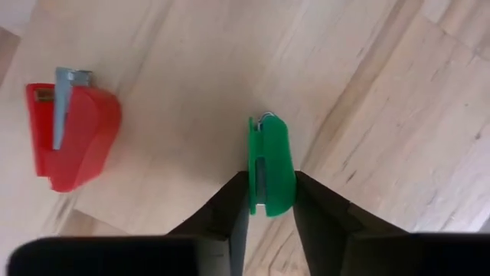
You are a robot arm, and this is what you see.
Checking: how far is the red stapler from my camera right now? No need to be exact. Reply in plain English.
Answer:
The red stapler sits about 9cm away.
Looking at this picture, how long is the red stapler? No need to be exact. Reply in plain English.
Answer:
around 4cm
